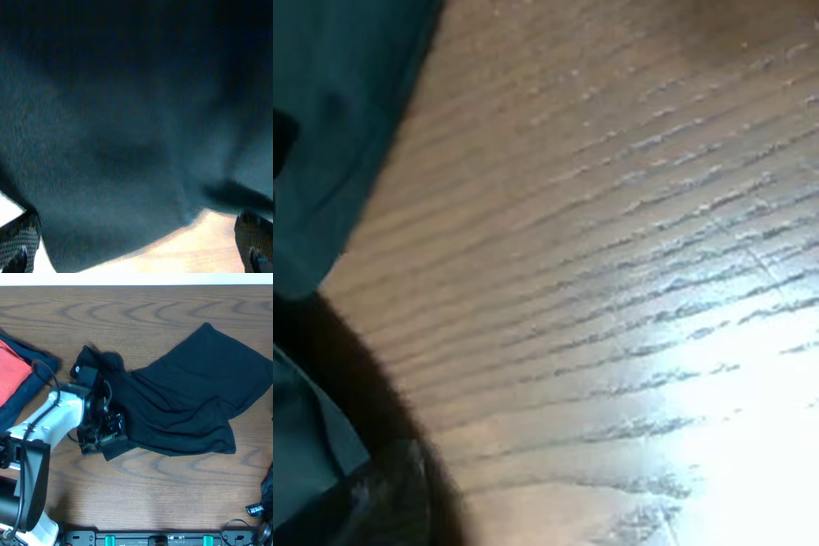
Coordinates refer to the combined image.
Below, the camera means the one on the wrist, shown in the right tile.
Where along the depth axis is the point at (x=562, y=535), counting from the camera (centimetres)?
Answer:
20.9 cm, roughly.
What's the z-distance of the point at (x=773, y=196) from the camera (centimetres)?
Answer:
I'd estimate 15.4 cm.
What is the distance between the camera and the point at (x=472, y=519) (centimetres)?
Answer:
22.1 cm or so.
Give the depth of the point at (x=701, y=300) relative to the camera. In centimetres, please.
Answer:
Its depth is about 16.9 cm.
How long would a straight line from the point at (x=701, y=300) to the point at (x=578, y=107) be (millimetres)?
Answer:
I'd say 51 mm.
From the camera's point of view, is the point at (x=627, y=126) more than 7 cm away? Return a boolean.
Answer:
True
